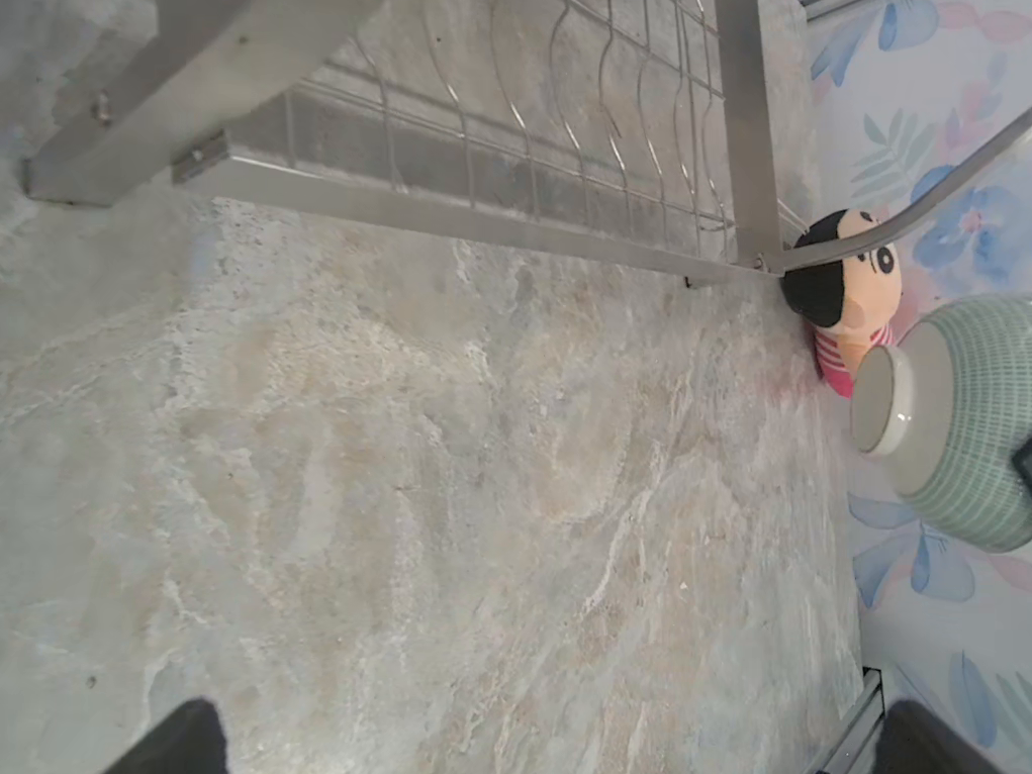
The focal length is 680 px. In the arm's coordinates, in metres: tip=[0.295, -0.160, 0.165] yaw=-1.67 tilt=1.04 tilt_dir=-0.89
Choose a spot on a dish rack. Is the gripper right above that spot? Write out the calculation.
Dish rack: pixel (274, 50)
Spot straight below the gripper: (121, 612)
Gap right in the image ≈ -0.025 m (measured in the arm's xy plane; from this camera angle, the point appears right of the landing spot)
Gap up in the image ≈ 0.105 m
Image right, in the arm's axes = (cos(yaw), sin(yaw)) = (cos(-1.67), sin(-1.67)) = (-0.099, -0.995)
Image up, in the arm's axes = (-sin(yaw), cos(yaw)) = (0.995, -0.099)
Move = gap right × image right + gap up × image up = -0.025 × (-0.099, -0.995) + 0.105 × (0.995, -0.099) = (0.107, 0.014) m
Target = tip + move = (0.295, -0.160) + (0.107, 0.014) = (0.402, -0.146) m
Length of the move = √(0.107² + 0.014²) = 0.108 m
Lined up (within 0.02 m)? 0.108 ≥ 0.02, so no
